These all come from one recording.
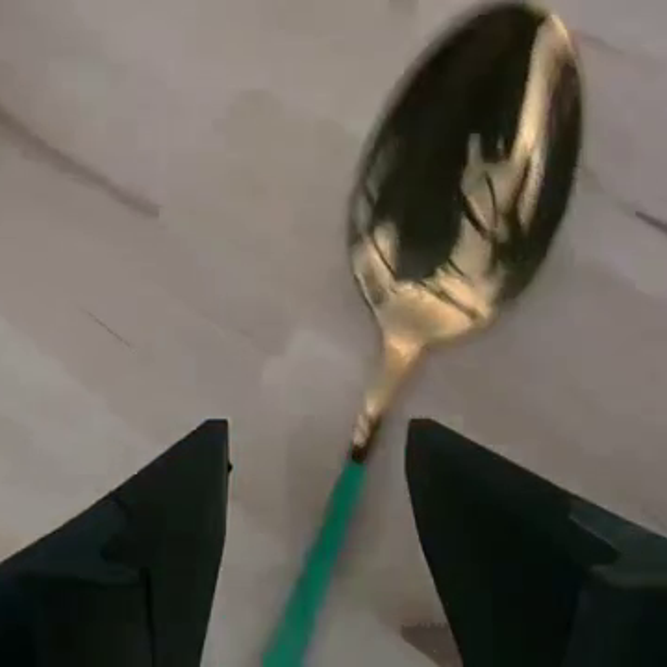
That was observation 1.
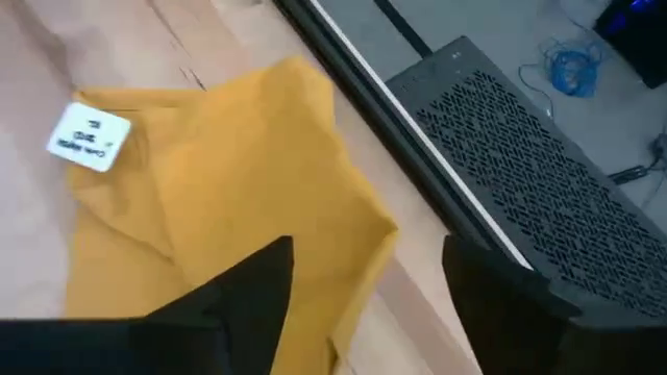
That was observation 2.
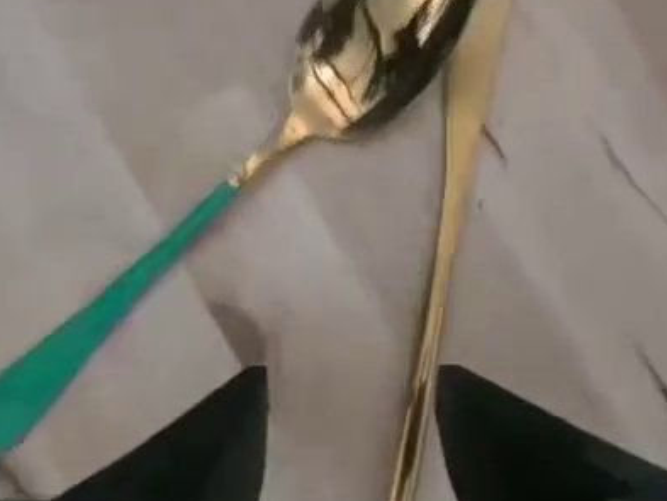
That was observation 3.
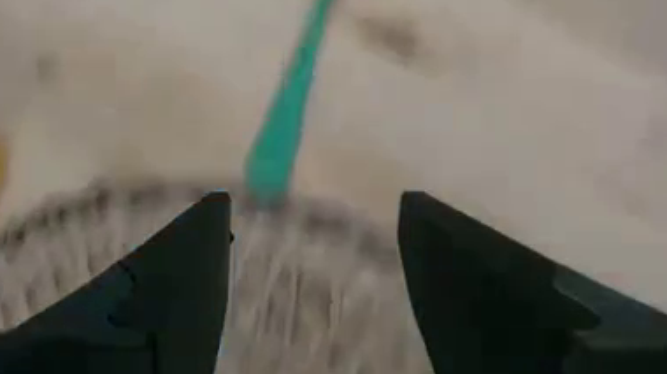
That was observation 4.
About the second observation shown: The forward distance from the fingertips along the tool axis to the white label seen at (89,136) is 110 millimeters.
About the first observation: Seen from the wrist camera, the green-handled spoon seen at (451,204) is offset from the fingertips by 30 millimeters right.
